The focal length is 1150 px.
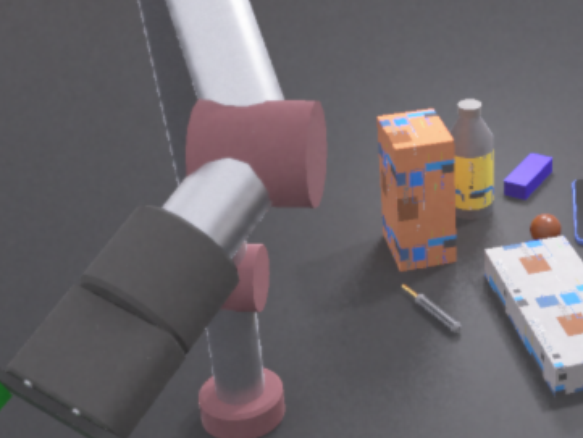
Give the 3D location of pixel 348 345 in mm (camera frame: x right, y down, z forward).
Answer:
(64, 141, 1300)

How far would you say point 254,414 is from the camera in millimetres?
1165

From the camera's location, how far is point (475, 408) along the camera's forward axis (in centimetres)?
118.6

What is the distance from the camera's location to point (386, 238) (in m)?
1.473

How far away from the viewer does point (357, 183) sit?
1617 millimetres

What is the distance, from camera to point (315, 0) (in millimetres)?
2268

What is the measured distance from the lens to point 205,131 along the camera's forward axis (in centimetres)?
67.4

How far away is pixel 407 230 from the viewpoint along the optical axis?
4.551 ft

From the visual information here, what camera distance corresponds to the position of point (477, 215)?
59.21 inches

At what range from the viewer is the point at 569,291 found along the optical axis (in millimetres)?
1282
